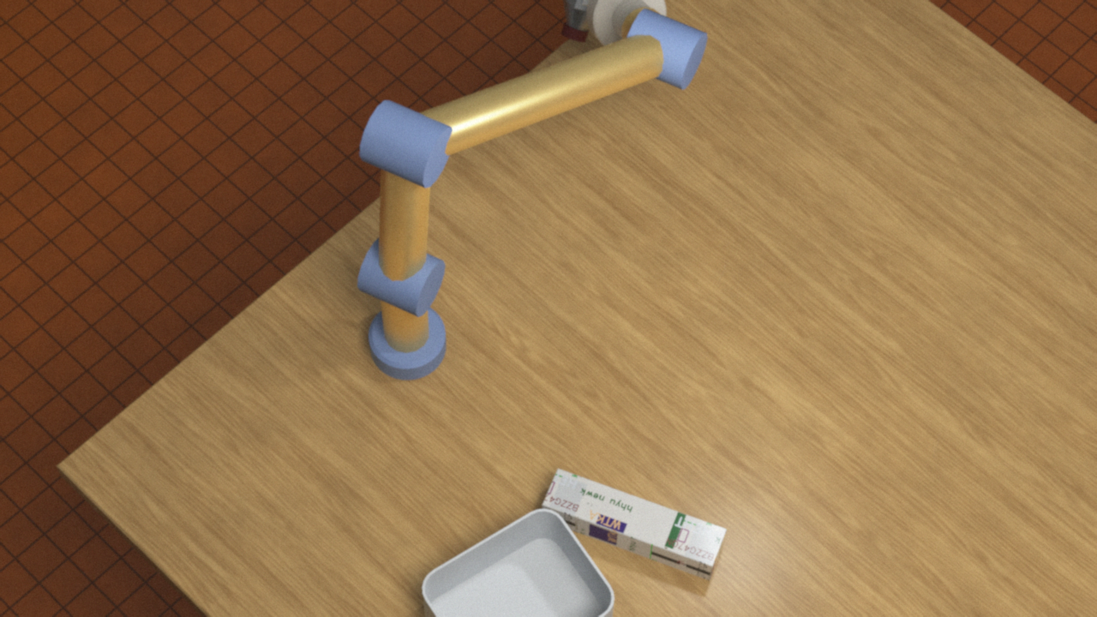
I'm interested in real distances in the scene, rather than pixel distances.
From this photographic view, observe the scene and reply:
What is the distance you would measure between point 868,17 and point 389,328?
29.01 inches

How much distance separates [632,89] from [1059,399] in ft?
2.023

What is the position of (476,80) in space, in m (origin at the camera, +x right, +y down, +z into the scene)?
(-0.120, -0.376, 3.712)

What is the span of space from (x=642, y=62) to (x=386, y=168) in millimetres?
311

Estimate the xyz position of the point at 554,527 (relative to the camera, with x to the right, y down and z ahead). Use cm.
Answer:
(0.7, 22.8, 234.3)

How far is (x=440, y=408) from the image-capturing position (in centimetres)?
245.5

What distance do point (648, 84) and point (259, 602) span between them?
780 millimetres

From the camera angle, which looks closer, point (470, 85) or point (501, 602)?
point (501, 602)

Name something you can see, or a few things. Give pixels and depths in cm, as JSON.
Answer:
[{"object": "box", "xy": [636, 524], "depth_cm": 234.8}]

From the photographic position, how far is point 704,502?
2.404m

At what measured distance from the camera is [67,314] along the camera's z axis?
3491 mm

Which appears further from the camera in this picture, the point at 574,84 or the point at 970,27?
the point at 970,27

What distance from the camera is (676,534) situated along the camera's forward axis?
2.343 m

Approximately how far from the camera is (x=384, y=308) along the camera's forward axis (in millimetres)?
2380

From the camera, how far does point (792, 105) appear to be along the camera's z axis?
8.704 feet

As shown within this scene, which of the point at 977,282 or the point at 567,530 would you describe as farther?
the point at 977,282

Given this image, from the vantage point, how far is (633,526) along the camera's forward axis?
2347 millimetres

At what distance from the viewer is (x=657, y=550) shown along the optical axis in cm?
234.4
